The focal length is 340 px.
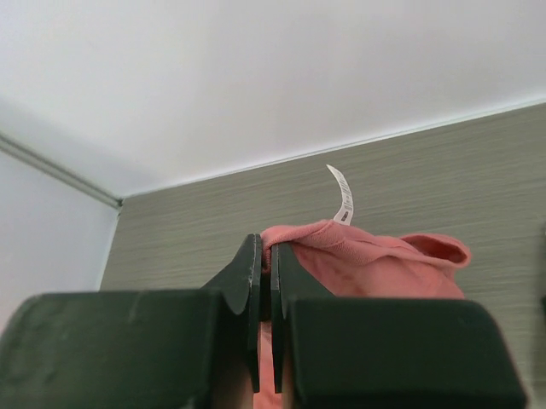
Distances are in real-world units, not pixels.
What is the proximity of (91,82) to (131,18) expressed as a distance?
171mm

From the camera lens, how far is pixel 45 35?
50.4cm

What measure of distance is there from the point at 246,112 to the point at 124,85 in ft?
0.723

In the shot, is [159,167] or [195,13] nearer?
[195,13]

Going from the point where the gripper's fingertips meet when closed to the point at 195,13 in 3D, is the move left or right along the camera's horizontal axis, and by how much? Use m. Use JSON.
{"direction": "left", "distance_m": 0.107}

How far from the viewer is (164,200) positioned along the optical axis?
866 millimetres

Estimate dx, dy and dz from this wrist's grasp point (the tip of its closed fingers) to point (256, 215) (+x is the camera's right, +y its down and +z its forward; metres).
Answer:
(-0.035, 0.006, 0.563)

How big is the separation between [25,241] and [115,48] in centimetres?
52.0

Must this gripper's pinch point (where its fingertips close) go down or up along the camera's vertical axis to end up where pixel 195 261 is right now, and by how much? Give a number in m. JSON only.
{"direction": "down", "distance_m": 0.107}

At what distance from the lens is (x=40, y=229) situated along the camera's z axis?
31.15 inches

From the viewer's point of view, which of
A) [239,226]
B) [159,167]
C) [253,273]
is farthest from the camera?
[159,167]

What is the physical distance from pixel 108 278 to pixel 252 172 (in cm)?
45.5

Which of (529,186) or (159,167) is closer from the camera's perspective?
(529,186)

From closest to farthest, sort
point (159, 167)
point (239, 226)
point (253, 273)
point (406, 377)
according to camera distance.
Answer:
point (406, 377), point (253, 273), point (239, 226), point (159, 167)

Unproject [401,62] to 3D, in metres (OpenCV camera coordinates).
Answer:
(0.197, -0.220, 0.515)

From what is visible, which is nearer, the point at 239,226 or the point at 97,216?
the point at 239,226

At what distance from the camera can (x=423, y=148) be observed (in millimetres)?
608

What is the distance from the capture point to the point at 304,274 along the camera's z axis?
0.096 metres

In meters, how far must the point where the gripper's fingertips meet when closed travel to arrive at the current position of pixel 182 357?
0.112

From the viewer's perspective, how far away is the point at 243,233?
27.84 inches

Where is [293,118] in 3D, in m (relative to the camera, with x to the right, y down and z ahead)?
(0.036, -0.163, 0.640)

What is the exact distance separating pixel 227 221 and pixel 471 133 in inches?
19.82

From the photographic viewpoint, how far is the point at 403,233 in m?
0.560

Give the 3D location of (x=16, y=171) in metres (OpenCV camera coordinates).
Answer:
(-0.594, -0.075, 0.761)

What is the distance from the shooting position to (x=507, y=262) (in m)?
0.477

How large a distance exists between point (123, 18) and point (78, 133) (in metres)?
0.340

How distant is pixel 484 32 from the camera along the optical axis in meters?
0.464
